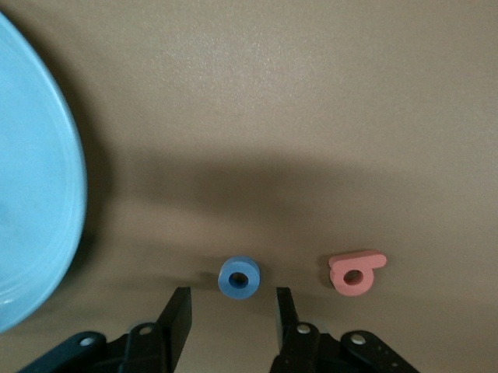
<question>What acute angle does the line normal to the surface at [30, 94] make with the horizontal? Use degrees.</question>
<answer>about 65 degrees</answer>
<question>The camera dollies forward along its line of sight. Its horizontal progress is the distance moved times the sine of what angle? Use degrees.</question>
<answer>about 12 degrees</answer>
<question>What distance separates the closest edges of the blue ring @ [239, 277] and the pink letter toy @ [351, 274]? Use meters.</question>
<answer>about 0.04 m</answer>
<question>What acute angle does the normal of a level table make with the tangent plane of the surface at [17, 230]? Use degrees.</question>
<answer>about 84 degrees</answer>
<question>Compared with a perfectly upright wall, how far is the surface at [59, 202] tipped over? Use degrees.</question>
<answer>about 62 degrees</answer>
